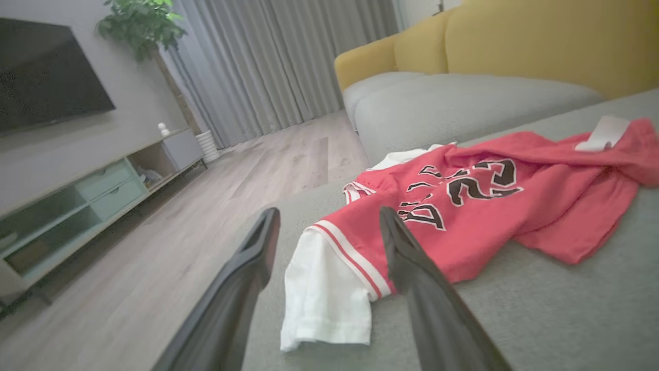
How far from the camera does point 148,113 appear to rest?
2649mm

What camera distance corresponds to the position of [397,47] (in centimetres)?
239.9

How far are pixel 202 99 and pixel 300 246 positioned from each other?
4087 millimetres

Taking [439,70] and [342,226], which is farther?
[439,70]

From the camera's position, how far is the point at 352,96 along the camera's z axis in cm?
187.1

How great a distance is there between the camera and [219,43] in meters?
3.31

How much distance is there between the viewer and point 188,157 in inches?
102.43

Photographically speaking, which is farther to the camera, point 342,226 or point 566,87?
point 566,87

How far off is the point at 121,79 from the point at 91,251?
1.74m

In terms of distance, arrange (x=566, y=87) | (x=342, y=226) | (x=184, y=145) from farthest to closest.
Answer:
1. (x=184, y=145)
2. (x=566, y=87)
3. (x=342, y=226)

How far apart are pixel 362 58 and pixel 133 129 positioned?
2.41 m

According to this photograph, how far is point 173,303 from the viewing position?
3.082ft

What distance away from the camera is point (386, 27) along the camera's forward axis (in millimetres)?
3274

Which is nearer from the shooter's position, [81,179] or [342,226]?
[342,226]

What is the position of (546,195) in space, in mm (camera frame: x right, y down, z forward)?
(199, -1, 222)

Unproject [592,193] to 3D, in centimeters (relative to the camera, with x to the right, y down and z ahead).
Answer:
(24.5, -0.3, 22.1)

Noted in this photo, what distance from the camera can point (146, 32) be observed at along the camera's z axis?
2.54 meters

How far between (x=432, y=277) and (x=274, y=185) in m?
1.71

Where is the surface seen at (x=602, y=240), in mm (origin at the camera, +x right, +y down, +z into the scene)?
(222, 36, 191)

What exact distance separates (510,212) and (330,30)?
3.76 m

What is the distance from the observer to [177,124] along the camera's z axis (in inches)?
121.27

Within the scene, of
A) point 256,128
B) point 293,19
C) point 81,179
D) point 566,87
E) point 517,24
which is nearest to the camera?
point 566,87

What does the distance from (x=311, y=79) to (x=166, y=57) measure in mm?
1910
